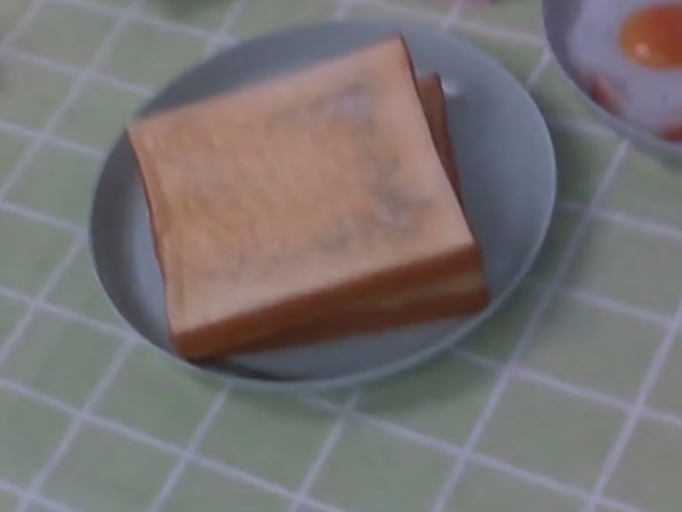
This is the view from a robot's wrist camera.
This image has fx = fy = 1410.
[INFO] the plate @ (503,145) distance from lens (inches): 23.5
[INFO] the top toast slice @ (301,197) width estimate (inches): 4.6
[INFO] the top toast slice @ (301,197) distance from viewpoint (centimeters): 54.7
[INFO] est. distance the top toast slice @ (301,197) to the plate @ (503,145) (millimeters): 105
